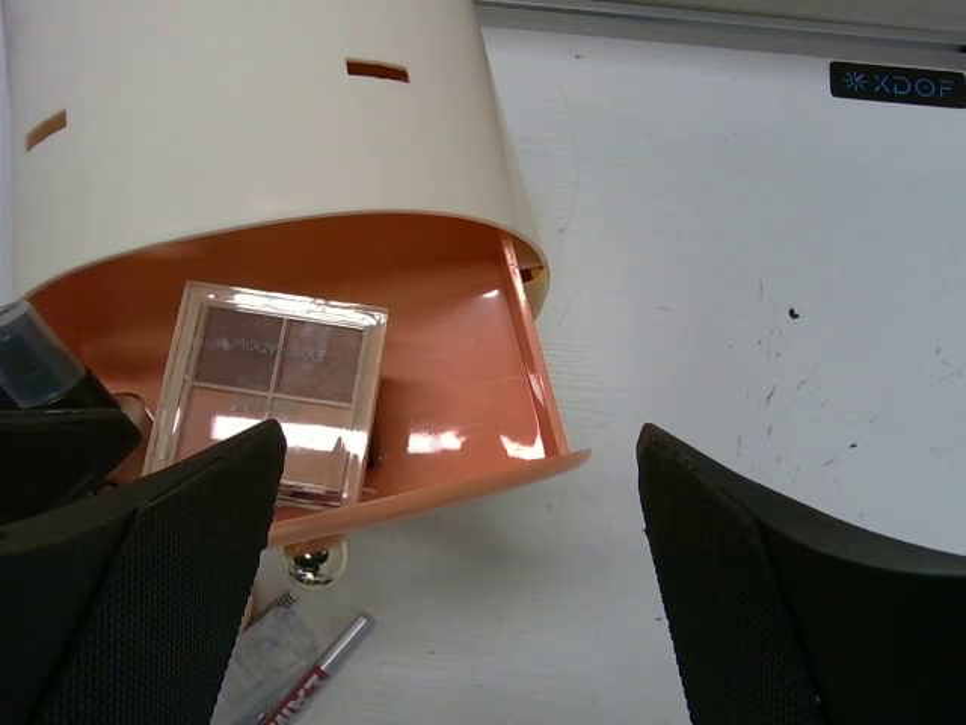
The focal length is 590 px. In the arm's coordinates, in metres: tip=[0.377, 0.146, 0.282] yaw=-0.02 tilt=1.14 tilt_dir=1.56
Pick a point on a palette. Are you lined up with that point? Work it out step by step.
Palette: pixel (257, 355)
Going straight down, the gripper lands at: (470, 466)
Gap right in the image ≈ -0.069 m
Gap up in the image ≈ 0.031 m
Image right, in the arm's axes = (cos(yaw), sin(yaw)) = (cos(-0.02), sin(-0.02)) = (1.000, -0.020)
Image up, in the arm's axes = (-sin(yaw), cos(yaw)) = (0.020, 1.000)
Move = gap right · image right + gap up · image up = -0.069 · (1.000, -0.020) + 0.031 · (0.020, 1.000) = (-0.068, 0.032) m
New position = tip + move = (0.377, 0.146) + (-0.068, 0.032) = (0.309, 0.178) m
Length of the move = √((-0.068)² + 0.032²) = 0.075 m
Lined up (within 0.02 m)? 0.075 ≥ 0.02, so no
